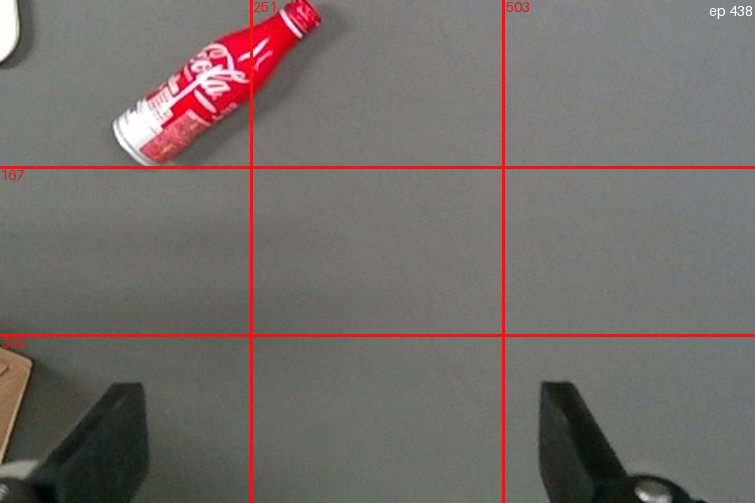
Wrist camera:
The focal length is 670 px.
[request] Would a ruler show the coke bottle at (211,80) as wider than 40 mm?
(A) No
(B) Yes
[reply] (B) Yes
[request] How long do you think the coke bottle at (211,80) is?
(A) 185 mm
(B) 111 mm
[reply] (A) 185 mm
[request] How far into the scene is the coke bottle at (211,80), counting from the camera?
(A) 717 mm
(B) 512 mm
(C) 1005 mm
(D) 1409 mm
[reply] (B) 512 mm
